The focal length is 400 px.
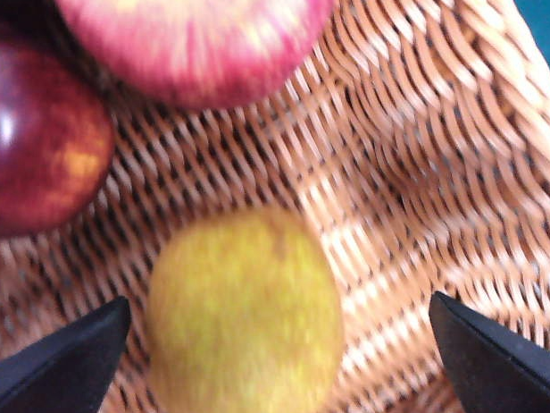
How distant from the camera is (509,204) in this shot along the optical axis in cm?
11.7

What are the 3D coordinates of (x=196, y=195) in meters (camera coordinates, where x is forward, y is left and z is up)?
(0.154, 0.030, 0.004)

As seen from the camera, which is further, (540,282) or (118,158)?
(118,158)

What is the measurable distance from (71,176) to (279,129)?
0.239 feet

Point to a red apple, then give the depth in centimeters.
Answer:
(195, 38), 8.4 centimeters

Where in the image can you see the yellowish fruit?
(245, 316)

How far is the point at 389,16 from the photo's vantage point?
11.6cm

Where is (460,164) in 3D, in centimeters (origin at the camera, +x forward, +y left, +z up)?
(12.2, -5.6, 1.3)

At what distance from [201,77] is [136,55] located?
0.014 metres

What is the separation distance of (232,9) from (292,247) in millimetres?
66

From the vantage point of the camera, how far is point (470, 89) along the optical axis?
10.8 centimetres

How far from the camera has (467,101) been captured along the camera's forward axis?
11.0 cm

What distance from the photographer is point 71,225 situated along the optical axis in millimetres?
153

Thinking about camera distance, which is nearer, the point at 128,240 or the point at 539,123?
the point at 539,123

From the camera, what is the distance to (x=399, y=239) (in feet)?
0.520

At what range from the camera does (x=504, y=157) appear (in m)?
0.110

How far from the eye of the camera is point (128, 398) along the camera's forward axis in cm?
15.9

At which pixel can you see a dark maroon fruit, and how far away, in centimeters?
(38, 145), 10.3 centimeters

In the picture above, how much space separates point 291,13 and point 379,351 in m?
0.131

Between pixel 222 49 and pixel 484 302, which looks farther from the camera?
pixel 484 302
